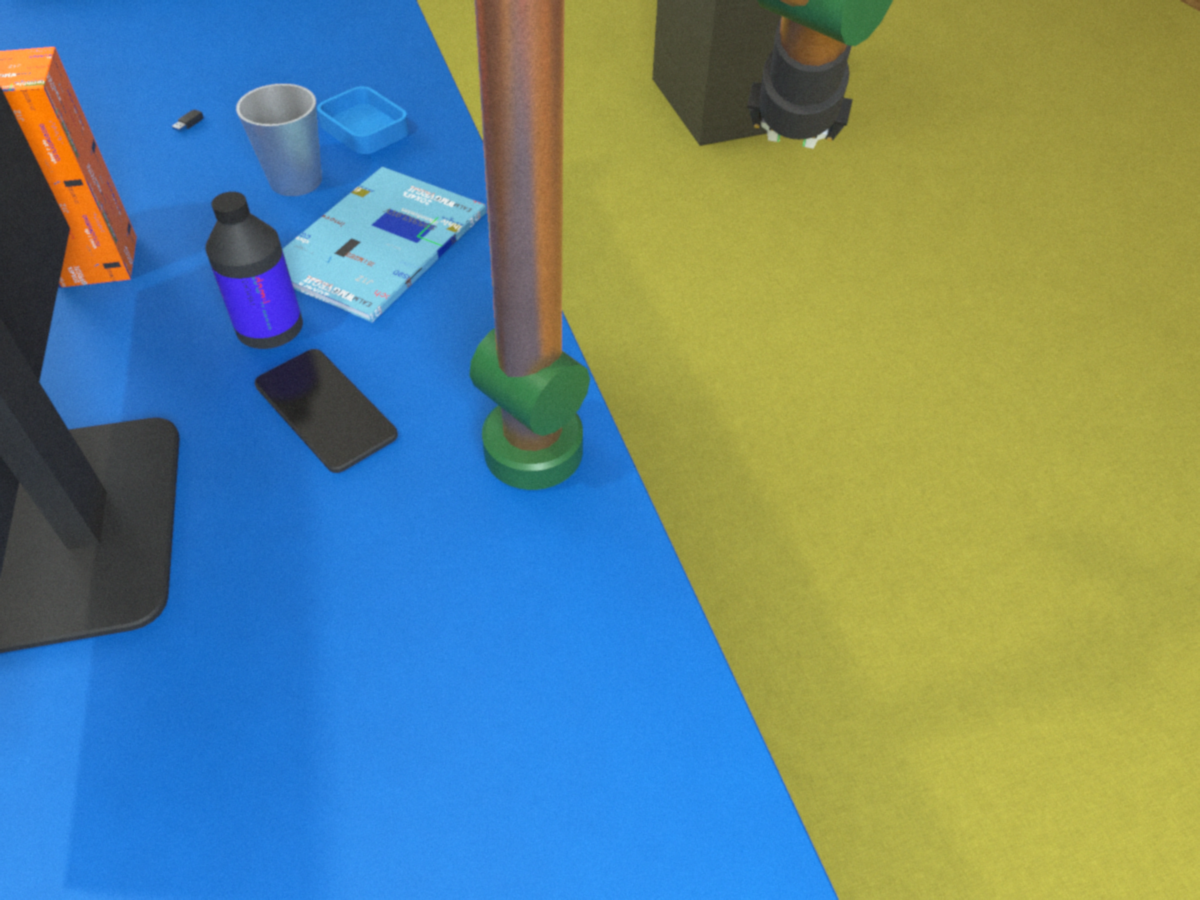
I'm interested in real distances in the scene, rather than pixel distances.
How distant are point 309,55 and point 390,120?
0.207 meters

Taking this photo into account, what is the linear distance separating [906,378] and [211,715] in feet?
5.910

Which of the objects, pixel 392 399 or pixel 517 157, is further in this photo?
pixel 392 399

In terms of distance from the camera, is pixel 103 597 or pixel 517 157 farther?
pixel 103 597

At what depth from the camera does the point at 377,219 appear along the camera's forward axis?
1.078m

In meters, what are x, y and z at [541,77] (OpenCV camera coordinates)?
(-0.035, -0.223, 0.583)

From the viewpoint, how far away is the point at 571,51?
308.2 cm

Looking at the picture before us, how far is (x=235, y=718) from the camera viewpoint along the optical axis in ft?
2.349

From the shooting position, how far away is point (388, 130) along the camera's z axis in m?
1.175

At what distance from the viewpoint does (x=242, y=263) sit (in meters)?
0.880

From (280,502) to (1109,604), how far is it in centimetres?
159.2

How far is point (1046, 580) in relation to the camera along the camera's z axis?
1855mm

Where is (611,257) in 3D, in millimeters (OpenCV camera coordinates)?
(29, -482, 2440)

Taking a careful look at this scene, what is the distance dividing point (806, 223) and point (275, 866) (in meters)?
2.215

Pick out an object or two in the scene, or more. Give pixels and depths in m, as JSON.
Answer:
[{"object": "cup", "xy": [287, 141], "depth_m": 1.056}, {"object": "phone", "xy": [326, 410], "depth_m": 0.899}]

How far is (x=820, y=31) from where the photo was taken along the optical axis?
66.6 centimetres

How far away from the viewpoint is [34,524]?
0.810 metres

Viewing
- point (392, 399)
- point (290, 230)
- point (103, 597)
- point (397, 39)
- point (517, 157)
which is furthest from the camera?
point (397, 39)
